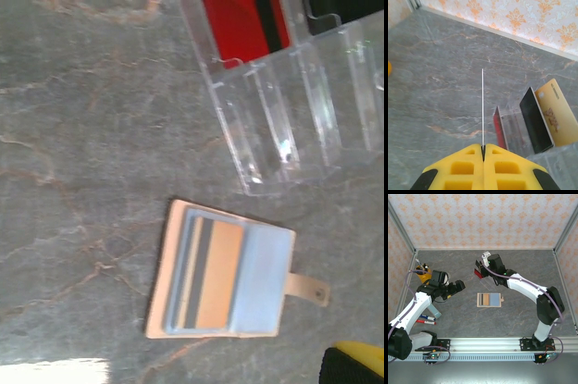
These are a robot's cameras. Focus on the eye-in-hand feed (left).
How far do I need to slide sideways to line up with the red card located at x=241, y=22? right 6.7 cm
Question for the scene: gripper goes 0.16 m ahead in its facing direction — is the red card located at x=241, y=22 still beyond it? yes
